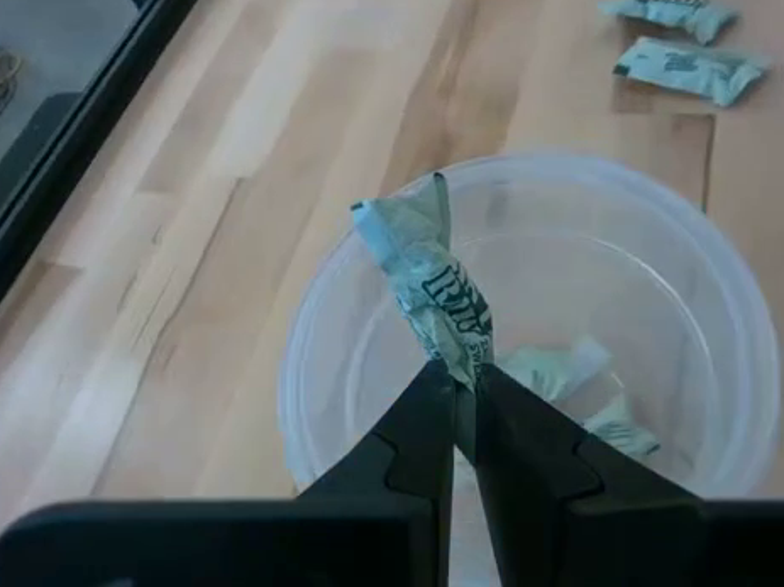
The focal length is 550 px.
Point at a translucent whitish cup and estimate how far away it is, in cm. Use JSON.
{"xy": [651, 269], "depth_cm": 13.4}
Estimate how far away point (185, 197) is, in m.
0.308
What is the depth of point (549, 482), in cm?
6.2
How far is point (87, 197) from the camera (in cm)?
33.7
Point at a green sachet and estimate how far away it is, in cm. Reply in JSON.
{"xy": [715, 73], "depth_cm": 23.0}
